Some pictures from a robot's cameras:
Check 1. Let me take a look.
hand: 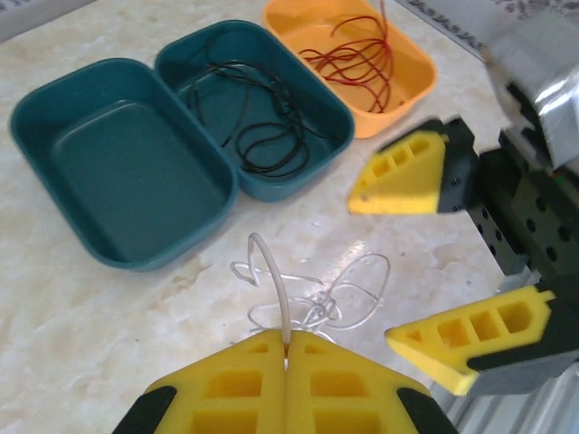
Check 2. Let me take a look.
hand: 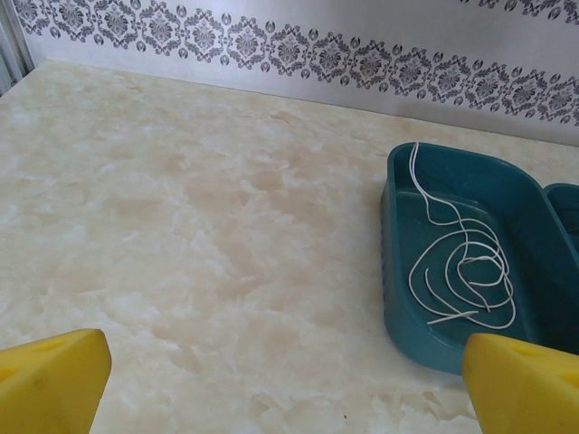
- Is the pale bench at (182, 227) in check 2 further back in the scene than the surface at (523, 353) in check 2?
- Yes
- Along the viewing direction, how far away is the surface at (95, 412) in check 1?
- 13.0 inches
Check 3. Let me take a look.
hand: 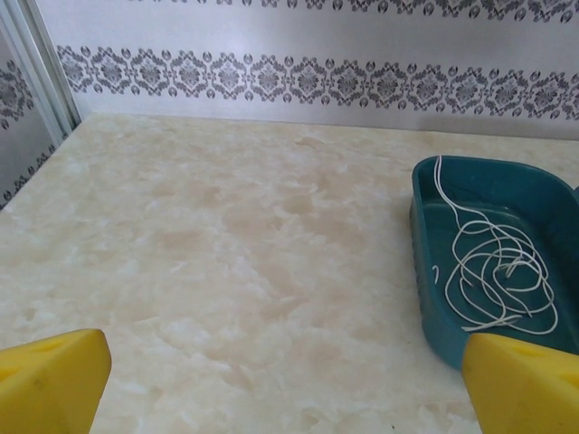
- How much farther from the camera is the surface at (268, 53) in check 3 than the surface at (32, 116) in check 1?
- 4.9 inches
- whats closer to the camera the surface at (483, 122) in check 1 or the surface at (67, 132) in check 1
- The surface at (67, 132) in check 1
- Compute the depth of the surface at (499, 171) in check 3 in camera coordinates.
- 15.9 inches
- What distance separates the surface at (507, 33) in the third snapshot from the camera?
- 18.8 inches
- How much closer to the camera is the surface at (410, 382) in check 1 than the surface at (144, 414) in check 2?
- 6.8 inches
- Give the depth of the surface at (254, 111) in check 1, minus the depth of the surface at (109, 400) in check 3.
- 8.7 inches
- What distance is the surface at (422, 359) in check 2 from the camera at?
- 10.7 inches
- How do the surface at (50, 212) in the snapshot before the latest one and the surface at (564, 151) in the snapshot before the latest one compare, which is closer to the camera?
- The surface at (50, 212) in the snapshot before the latest one
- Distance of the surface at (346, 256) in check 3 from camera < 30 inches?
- Yes
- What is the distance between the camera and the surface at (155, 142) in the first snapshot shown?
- 17.6 inches
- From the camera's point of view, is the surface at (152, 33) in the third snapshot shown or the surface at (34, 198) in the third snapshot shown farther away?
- The surface at (152, 33) in the third snapshot shown
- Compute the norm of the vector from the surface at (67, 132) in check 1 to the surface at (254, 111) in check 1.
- 9.3 inches
